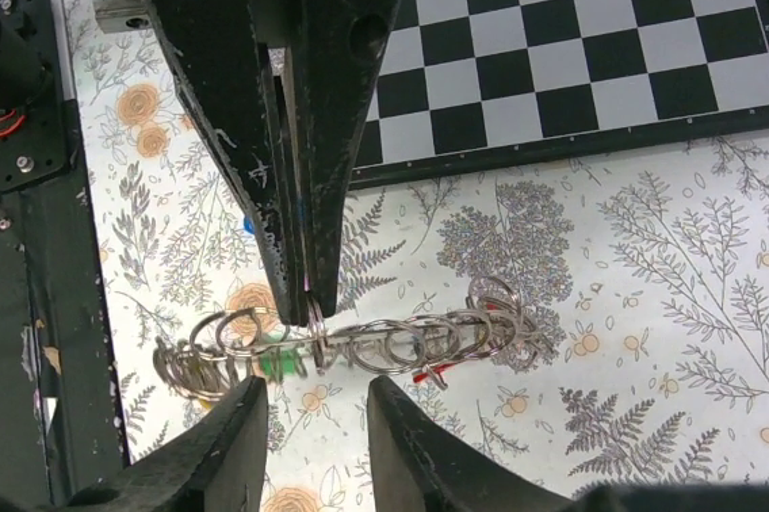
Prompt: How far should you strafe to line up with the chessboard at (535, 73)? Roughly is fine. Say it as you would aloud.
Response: Right fifteen centimetres

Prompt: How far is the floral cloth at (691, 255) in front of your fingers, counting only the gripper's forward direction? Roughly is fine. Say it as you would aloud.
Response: Eighteen centimetres

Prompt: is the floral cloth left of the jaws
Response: No

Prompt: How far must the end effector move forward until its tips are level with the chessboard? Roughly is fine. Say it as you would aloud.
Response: Thirty centimetres

